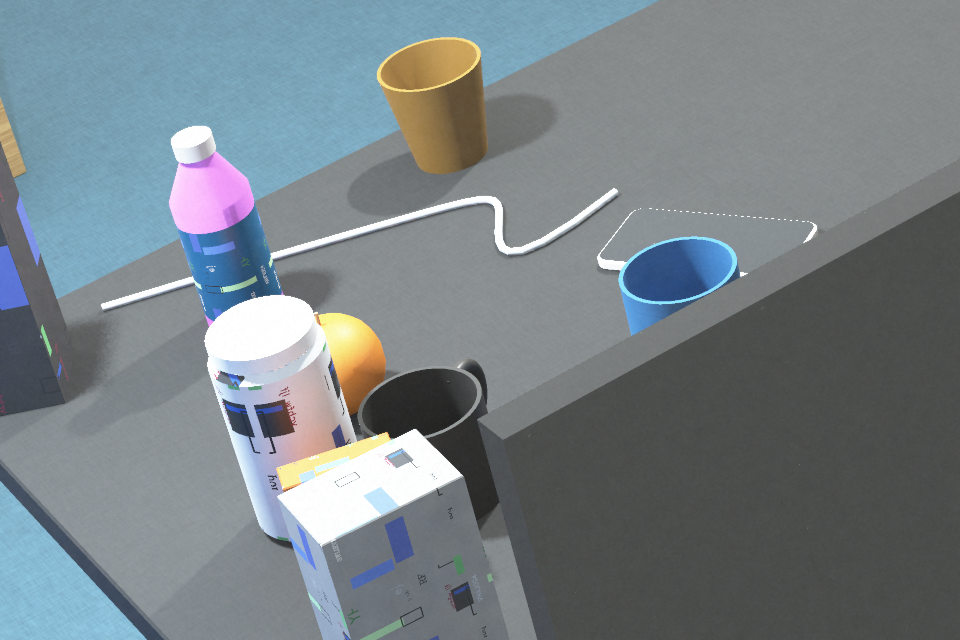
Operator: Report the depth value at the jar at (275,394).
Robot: 1.91 m
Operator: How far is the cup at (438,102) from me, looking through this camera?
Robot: 2.30 m
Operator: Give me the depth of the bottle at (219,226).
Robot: 2.16 m
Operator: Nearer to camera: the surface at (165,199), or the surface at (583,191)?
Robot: the surface at (583,191)
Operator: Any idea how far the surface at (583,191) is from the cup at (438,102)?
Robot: 0.13 m
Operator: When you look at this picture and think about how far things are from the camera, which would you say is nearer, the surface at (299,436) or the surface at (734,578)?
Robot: the surface at (734,578)
